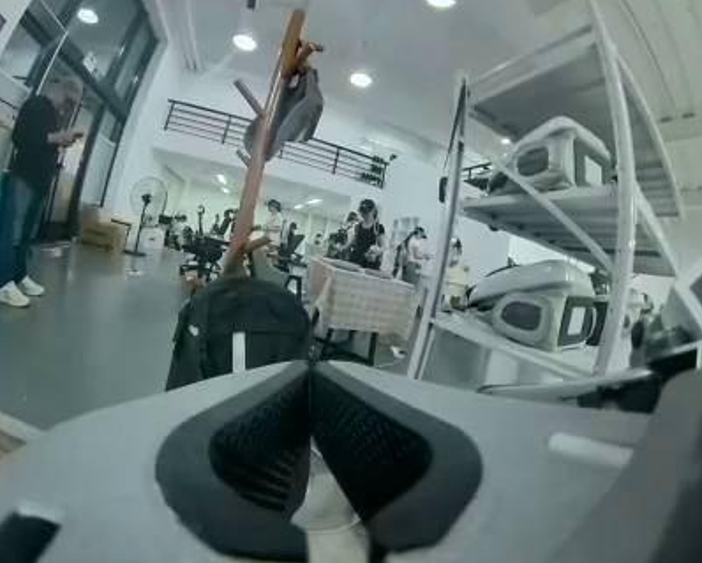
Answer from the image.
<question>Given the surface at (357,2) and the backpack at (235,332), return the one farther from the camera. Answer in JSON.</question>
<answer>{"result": "surface at (357,2)"}</answer>
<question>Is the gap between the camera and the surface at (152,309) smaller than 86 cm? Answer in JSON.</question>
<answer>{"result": false}</answer>
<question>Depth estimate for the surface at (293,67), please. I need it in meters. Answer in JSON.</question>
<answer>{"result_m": 0.446}</answer>
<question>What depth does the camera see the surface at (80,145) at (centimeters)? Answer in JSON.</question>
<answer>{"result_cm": 236.7}</answer>
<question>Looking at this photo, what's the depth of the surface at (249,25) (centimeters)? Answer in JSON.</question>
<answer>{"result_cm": 332.0}</answer>
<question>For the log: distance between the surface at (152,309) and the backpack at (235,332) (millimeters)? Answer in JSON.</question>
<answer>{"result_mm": 2236}</answer>
